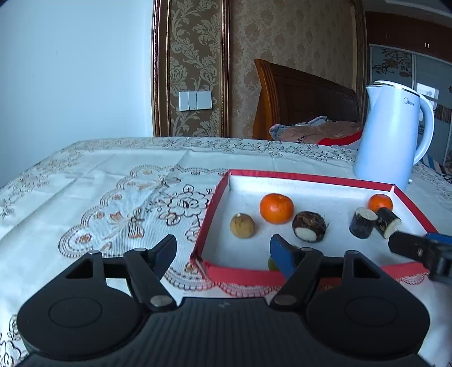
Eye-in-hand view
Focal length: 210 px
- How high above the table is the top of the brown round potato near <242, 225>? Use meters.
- 0.026 m.
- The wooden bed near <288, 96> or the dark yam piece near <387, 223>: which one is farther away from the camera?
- The wooden bed.
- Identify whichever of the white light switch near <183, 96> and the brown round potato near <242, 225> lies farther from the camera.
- The white light switch.
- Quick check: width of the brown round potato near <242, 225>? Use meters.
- 0.028 m.
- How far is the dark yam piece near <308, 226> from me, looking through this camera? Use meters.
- 0.223 m.
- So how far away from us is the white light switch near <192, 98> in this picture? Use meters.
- 0.917 m.
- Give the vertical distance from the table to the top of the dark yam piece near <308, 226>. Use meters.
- 0.026 m.
